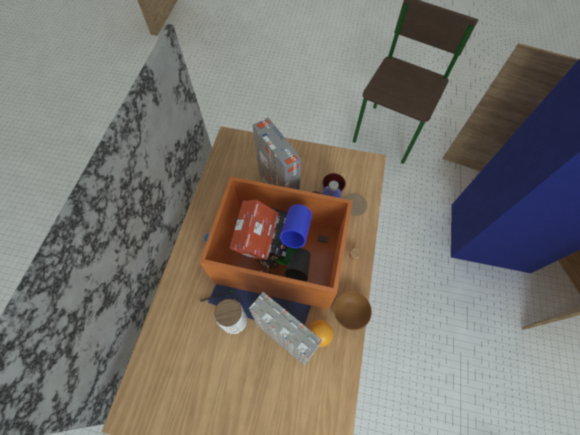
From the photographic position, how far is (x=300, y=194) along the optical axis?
3.658 feet

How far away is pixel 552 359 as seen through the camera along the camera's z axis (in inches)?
76.04

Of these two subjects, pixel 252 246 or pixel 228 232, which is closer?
pixel 252 246

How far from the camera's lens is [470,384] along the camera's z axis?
1876 mm

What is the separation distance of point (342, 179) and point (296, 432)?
32.71 inches

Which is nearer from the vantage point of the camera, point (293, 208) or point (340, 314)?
point (293, 208)

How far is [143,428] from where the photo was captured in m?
1.014

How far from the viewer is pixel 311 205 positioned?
1.163 meters

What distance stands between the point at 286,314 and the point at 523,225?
140.6cm

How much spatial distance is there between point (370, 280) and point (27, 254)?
7.051 feet

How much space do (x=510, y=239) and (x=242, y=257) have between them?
4.770 feet

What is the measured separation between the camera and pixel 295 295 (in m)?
1.097

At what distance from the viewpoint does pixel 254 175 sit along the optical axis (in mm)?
1400

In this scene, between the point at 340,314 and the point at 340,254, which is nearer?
the point at 340,254

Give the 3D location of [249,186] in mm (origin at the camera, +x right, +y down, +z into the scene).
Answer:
(-134, -101, 1144)

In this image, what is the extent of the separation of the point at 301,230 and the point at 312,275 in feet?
0.850

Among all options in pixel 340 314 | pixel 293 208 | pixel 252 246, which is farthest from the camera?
pixel 340 314

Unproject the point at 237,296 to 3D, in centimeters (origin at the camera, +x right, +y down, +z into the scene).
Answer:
(-17.7, 26.7, 118.2)

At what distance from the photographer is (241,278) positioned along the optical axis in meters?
1.063

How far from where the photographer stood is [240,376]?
1076mm

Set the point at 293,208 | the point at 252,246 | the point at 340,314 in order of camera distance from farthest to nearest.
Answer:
the point at 340,314 → the point at 293,208 → the point at 252,246

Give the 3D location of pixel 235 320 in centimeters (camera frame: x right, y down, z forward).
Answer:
(-15.6, 29.6, 101.1)

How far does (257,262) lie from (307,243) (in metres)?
0.192
